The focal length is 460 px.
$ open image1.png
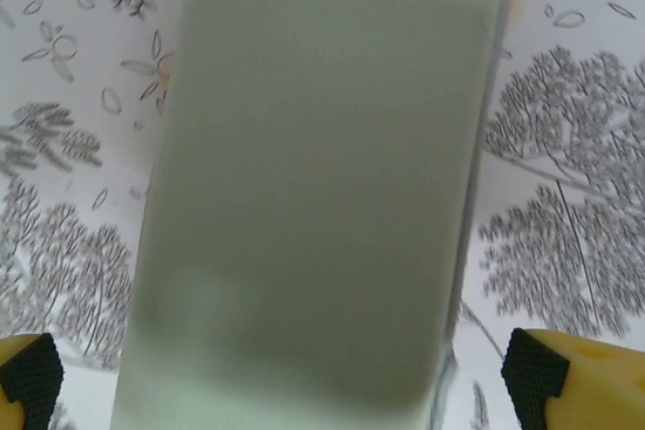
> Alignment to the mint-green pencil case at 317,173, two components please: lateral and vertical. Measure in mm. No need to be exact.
Shift it 7 mm right and 32 mm up.
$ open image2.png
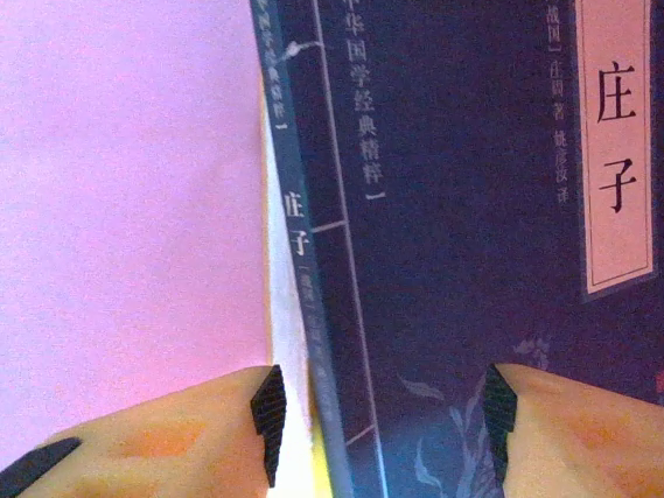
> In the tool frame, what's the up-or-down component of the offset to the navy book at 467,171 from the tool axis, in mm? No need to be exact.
A correction of 33 mm up.
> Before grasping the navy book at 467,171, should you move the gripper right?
Yes.
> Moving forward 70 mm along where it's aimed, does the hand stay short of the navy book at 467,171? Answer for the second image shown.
No.
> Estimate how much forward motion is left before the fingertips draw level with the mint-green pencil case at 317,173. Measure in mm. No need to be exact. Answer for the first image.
19 mm.
